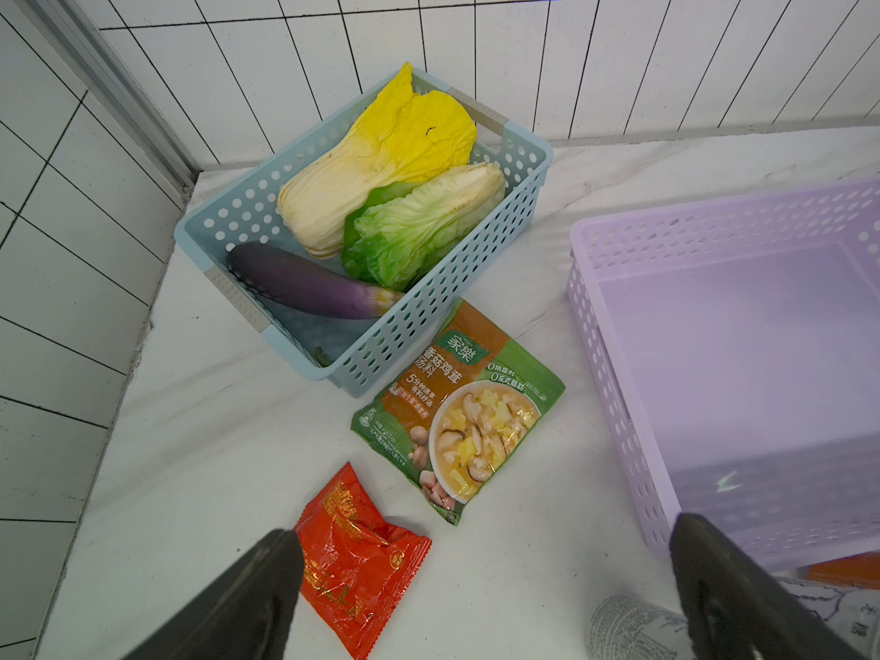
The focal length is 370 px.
Question for the scene: gripper goes 200 millimeters ahead in its facing direction — is the blue basket at (430, 314) still beyond it?
Yes.

The green soup packet at (462, 411) closer than 160 millimeters to the fingertips?
No.

aim check on the blue basket at (430, 314), tolerance 36 millimeters
No.

Operator question: is the red packet at (359, 565) to the gripper's left in this view?
Yes.

